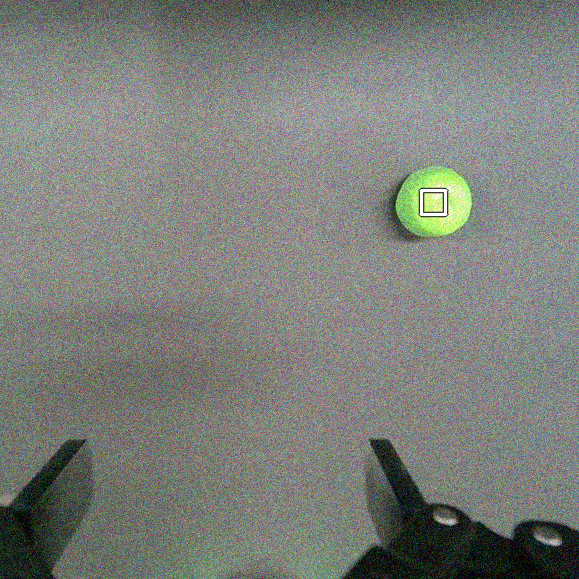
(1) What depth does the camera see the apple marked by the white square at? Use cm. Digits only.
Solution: 47
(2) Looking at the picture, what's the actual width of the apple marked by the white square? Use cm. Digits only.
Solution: 8
